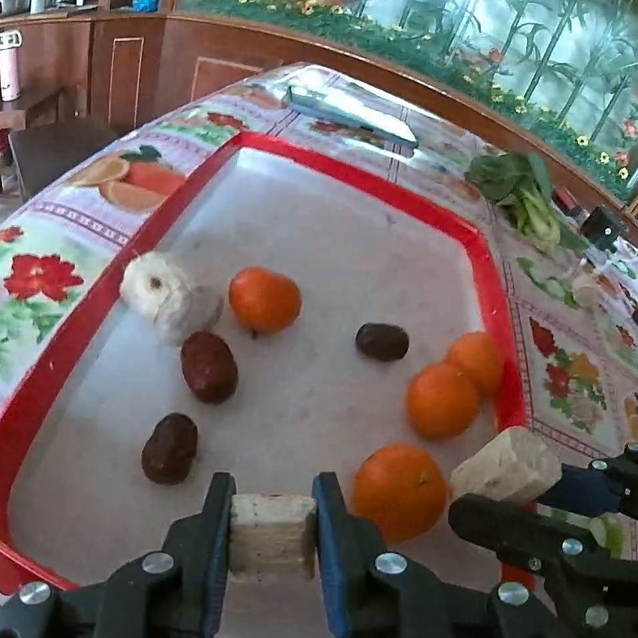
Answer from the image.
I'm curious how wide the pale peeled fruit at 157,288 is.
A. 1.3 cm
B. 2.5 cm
B
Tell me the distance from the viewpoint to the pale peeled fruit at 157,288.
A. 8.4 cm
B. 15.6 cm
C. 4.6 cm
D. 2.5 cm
B
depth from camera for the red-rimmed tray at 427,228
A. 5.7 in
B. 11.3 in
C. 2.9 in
B
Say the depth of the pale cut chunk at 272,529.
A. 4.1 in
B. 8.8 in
A
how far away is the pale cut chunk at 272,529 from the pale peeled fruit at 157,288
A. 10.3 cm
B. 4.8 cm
A
